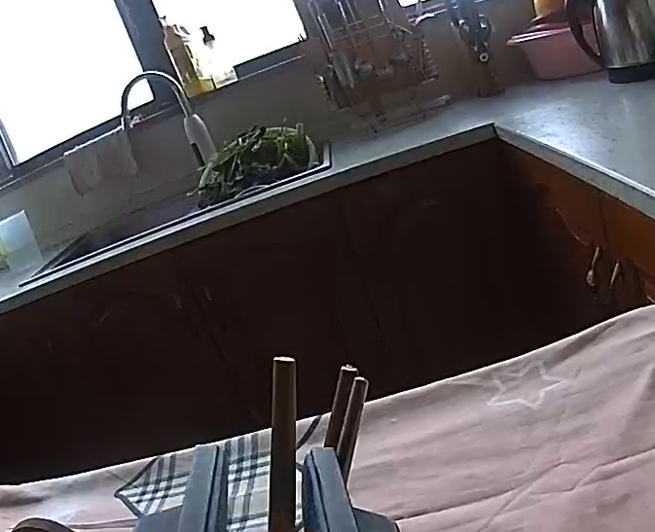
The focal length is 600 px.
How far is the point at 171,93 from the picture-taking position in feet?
5.407

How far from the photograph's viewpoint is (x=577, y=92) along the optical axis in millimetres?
1174

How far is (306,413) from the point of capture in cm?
136.9

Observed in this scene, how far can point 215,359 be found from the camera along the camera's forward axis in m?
1.325

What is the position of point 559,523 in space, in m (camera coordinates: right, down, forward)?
(0.136, 0.142, 0.301)

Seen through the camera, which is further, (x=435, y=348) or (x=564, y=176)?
(x=435, y=348)

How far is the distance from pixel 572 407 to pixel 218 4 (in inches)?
68.86

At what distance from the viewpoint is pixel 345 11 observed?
145.4 centimetres

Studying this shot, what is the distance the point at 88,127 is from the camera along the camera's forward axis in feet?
6.219

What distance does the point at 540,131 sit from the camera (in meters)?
0.956

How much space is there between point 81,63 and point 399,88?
1.089 metres

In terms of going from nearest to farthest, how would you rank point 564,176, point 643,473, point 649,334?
point 643,473 → point 649,334 → point 564,176

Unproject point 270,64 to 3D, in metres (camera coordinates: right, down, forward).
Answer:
(-0.163, -0.615, 1.753)

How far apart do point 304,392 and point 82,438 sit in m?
0.589

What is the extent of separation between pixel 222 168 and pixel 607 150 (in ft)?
3.175

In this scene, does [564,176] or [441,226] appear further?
[441,226]

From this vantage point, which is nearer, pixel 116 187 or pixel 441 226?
pixel 441 226

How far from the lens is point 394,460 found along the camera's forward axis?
0.406m

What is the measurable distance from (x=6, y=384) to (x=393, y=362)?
965 mm

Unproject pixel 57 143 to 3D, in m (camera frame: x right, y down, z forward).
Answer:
(-0.912, -0.436, 1.883)

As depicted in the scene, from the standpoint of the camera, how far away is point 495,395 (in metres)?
0.437

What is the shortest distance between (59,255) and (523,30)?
1.423 metres

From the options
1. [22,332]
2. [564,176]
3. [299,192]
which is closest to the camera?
[564,176]
